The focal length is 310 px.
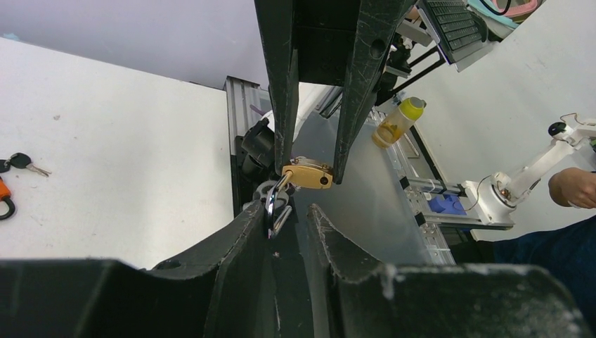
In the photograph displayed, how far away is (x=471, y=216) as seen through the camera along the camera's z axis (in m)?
0.94

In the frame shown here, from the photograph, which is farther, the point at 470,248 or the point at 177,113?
the point at 470,248

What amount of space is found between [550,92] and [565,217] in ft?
2.50

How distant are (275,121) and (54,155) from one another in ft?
1.66

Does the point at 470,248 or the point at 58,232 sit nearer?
the point at 58,232

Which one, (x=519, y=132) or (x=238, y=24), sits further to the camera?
(x=519, y=132)

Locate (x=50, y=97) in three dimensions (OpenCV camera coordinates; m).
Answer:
(-0.455, -0.139, 0.558)

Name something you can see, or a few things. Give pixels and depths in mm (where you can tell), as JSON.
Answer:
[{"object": "shackle", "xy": [275, 205]}, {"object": "loose key", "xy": [20, 161], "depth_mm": 465}]

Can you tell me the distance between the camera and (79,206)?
0.47m

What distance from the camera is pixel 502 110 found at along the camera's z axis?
2099mm

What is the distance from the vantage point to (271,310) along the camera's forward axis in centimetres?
51.1

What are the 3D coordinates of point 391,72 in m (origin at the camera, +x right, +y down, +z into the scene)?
(0.438, -0.463, 1.400)

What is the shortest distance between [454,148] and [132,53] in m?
2.38

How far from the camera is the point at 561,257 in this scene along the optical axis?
868 mm

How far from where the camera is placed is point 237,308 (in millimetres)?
86

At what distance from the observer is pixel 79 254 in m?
0.44

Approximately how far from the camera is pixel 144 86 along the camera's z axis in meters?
0.67

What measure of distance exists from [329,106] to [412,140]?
2091 millimetres
